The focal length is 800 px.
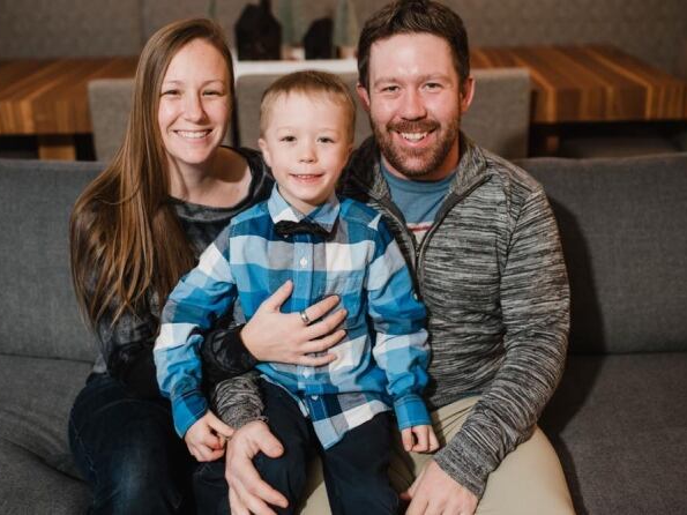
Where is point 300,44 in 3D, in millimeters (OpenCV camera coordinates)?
(-181, -901, 3372)

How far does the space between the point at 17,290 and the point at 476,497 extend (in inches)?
43.4

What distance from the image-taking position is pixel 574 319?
5.88 ft

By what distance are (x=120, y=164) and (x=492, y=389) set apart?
0.79 metres

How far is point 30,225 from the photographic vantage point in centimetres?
177

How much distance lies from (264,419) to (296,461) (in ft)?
0.28

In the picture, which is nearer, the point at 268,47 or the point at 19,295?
the point at 19,295

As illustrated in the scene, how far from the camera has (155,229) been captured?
145 cm

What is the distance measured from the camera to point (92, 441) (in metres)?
1.41

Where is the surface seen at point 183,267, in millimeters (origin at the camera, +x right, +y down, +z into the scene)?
(-301, 18, 1485)

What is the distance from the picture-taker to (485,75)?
2.40 metres

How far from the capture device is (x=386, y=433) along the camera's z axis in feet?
4.36

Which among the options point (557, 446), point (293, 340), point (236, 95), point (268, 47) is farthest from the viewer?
point (268, 47)

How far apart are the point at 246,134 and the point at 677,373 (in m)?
1.34

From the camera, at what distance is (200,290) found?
53.4 inches

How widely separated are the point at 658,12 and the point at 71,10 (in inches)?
117

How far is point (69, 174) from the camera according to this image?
179 cm

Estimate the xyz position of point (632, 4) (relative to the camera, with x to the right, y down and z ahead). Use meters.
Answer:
(1.43, -1.26, 4.04)

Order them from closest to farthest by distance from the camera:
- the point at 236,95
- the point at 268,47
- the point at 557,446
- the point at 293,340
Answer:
the point at 293,340 < the point at 557,446 < the point at 236,95 < the point at 268,47

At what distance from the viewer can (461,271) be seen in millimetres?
1449

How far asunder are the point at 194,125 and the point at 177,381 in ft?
1.51

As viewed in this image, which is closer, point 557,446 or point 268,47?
point 557,446
